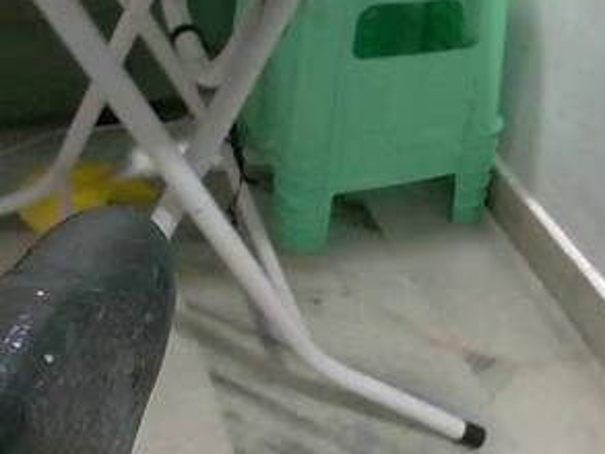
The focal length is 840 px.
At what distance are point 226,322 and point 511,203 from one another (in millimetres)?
457

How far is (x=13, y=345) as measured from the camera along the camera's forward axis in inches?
2.72

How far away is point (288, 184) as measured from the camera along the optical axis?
1.145m

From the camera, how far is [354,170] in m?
1.151

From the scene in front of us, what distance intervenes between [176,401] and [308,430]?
0.159m

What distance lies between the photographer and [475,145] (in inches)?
46.80

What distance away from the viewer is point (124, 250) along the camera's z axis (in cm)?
9.0

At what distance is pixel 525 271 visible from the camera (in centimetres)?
119.2

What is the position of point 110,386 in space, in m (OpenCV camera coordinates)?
(-0.018, 0.015, 0.082)

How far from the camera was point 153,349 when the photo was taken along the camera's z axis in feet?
0.314

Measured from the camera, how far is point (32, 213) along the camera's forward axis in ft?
3.814

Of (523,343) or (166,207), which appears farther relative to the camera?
(523,343)

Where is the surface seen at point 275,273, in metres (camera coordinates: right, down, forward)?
(-0.029, 0.053, 0.965)

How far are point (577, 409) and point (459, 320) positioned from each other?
0.192 m

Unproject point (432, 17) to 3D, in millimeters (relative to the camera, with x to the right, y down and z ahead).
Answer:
(180, -287, 1119)

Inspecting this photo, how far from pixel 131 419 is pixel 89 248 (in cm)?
1.9

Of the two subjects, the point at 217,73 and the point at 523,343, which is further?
the point at 523,343

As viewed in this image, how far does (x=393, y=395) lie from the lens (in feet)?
3.078

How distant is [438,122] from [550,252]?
240 mm

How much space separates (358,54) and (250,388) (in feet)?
1.497
